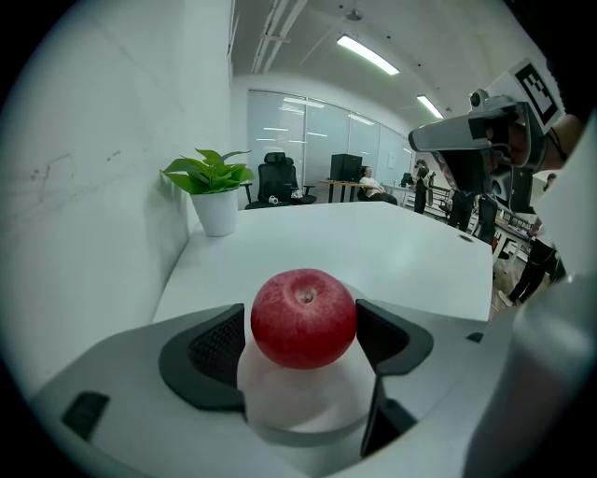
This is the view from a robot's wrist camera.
<question>Quick check: how far is the spot at pixel column 185, row 249 from the spot at pixel column 355, row 232? Answer in metres. Reply in plain English.</question>
<answer>Around 0.39 m.</answer>
<question>Tell me the distance from the camera to the spot at pixel column 409, row 284. Answer in metres. Reply in plain English.</question>
<answer>Around 0.17 m.</answer>
<question>Please report the distance between the lens and the spot at pixel column 340, row 131. Answer in metres. Reply in plain English.</question>
<answer>About 2.66 m.</answer>
<question>How far would I have to move to get from the spot at pixel column 340, row 131 to the spot at pixel column 269, row 116 in a straight line? Answer in metres. Reply in plain English.</question>
<answer>Around 1.59 m, point to point.</answer>
<question>Need the farther of the spot at pixel column 259, row 192 and the spot at pixel column 185, row 249 from the camera. Reply in plain English.</question>
<answer>That would be the spot at pixel column 259, row 192.</answer>
<question>How far into the scene is the spot at pixel column 377, row 128, counting from the camera? Answer in metres. Reply in plain English.</question>
<answer>About 2.94 m.</answer>
<question>how far is the spot at pixel column 377, row 128 from the spot at pixel column 409, row 284 in real life
Answer in metres. Reply in plain English.</question>
<answer>My estimate is 4.50 m.</answer>
<question>What's the z-distance of the spot at pixel column 355, row 232 from the camera? Answer in metres. Reply in plain English.</question>
<answer>It's about 0.34 m away.</answer>
